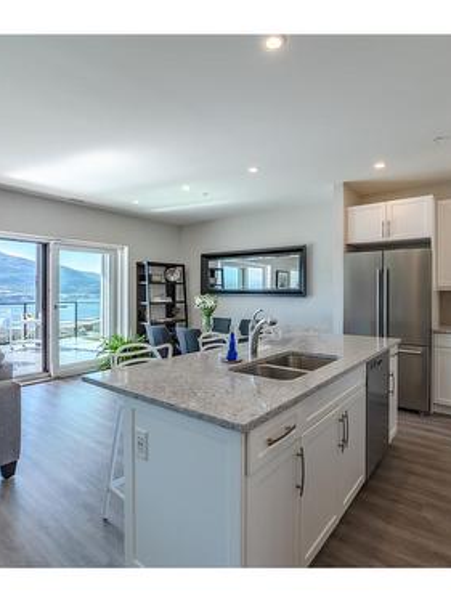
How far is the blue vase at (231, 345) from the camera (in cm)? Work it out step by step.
Endpoints: (232, 331), (231, 362)
Real size ≈ 19.4 cm
Size in the image = √((232 − 231)² + (362 − 331)²) = 31 px
Focal length ≈ 360 px
Depth = focal length × real size ÷ size in the image = 360 × 19.4 ÷ 31 = 225.3 cm
